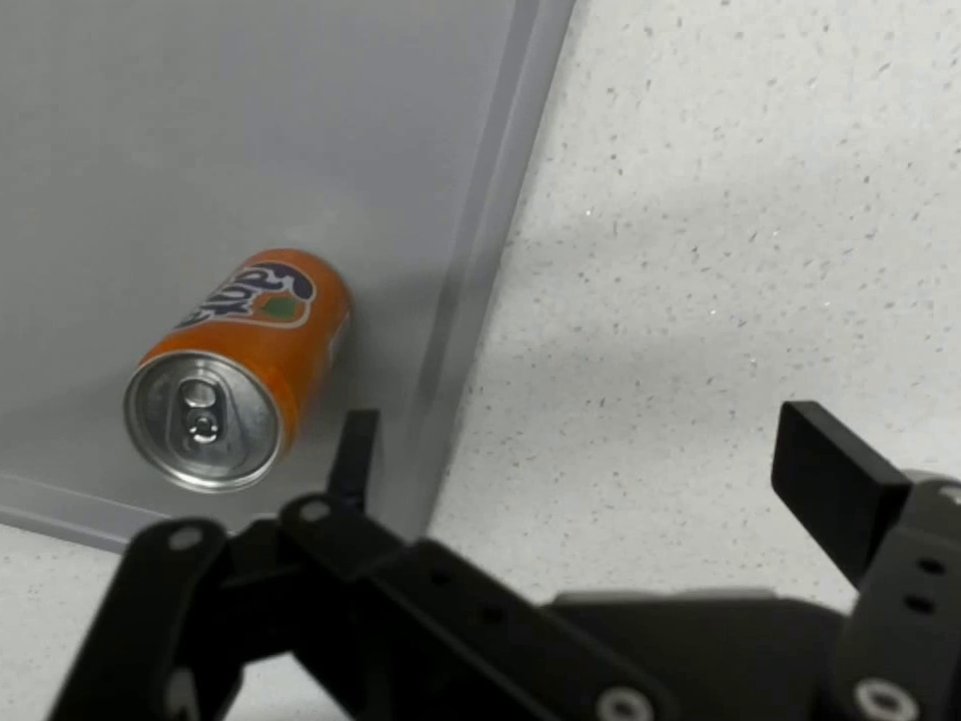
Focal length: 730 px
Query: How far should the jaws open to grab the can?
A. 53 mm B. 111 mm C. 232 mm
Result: A
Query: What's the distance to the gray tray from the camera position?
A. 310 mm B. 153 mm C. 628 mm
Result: A
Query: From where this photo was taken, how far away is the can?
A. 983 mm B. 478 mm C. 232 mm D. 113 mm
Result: C
